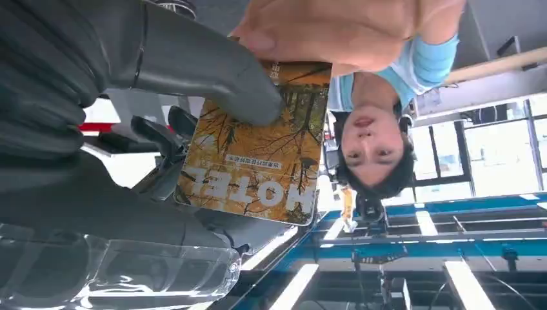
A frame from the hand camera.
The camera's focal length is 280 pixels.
the spot at pixel (373, 99) camera depth	67.2 cm.
the spot at pixel (348, 208) depth	190.9 cm.
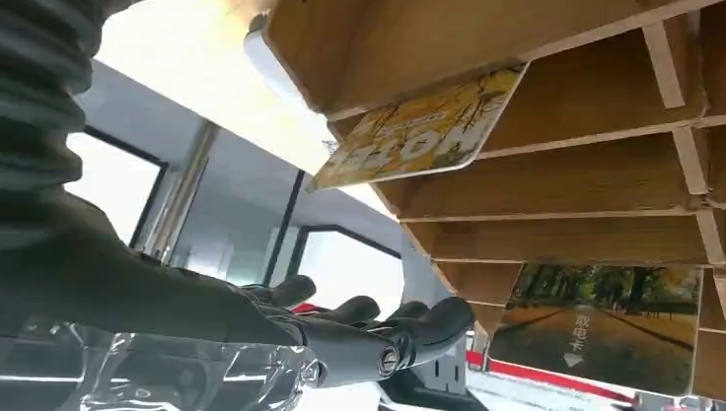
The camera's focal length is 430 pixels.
the rack at (581, 25) camera depth	9.0 cm.
the yellow card at (413, 133) depth	10.6 cm.
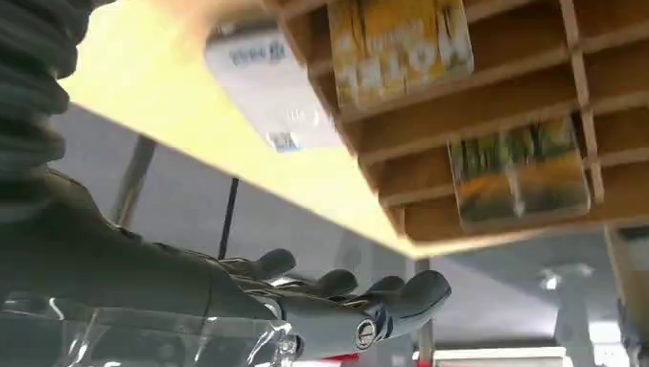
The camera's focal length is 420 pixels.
the spot at pixel (523, 48) camera depth	14.9 cm.
the spot at pixel (200, 16) depth	27.3 cm.
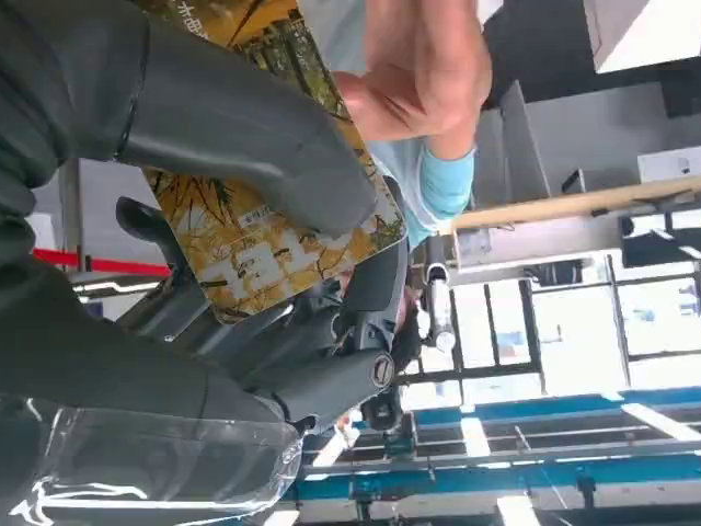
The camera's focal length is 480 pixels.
the spot at pixel (550, 251) camera depth	269.8 cm.
the spot at pixel (631, 258) depth	247.3 cm.
